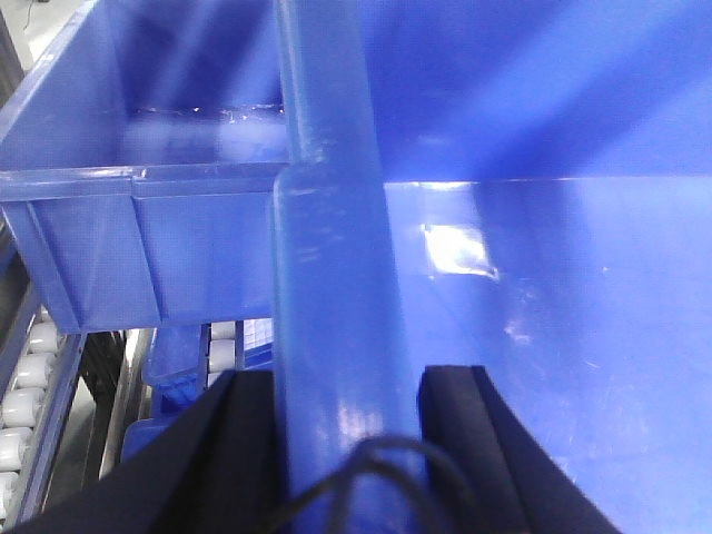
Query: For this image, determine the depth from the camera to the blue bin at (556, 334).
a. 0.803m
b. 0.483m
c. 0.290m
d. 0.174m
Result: c
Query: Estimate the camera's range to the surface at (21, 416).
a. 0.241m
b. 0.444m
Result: b
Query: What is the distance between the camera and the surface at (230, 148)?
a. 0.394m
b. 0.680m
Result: b
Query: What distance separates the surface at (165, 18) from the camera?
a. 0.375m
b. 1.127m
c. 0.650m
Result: c
